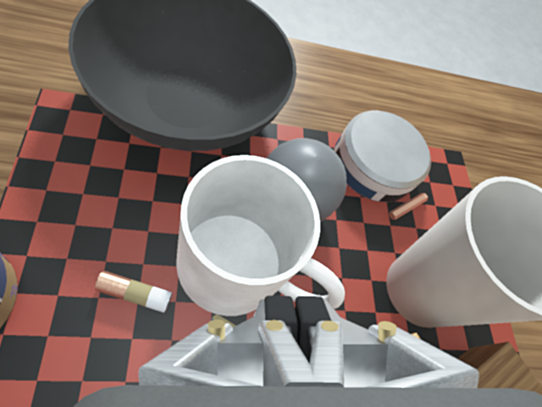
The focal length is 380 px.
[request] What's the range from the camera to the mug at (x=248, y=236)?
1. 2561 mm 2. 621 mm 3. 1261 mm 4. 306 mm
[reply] 4
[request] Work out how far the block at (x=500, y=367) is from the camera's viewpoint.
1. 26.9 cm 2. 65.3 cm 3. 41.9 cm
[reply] 1
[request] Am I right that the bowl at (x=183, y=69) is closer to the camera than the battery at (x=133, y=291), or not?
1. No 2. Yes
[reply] 1
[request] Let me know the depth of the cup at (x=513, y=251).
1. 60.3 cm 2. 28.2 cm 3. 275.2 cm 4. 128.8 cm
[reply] 2
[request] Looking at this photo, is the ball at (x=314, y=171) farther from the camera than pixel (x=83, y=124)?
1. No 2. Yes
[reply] 1
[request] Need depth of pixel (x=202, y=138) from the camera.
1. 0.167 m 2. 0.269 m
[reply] 2
